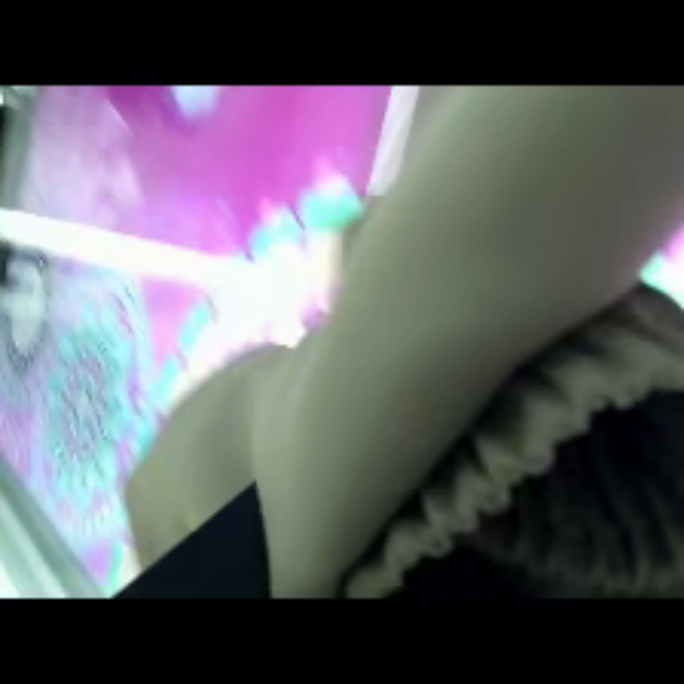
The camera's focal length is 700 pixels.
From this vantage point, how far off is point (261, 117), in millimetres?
482 mm from the camera.
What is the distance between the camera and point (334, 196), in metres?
That's 0.426 m.
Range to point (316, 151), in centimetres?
44.1 cm.
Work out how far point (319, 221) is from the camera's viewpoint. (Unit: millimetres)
434 mm.
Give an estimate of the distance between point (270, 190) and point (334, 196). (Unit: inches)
Somewhere around 2.5 in.
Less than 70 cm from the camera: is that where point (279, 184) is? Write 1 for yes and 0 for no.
1
